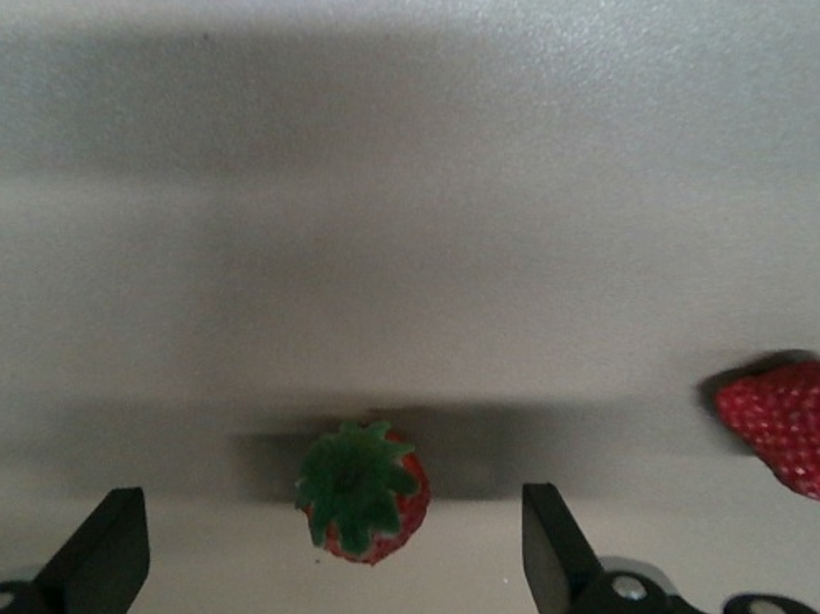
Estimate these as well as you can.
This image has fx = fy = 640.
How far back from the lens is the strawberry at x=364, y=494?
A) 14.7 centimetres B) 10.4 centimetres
A
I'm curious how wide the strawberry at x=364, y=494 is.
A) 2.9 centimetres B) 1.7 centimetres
A
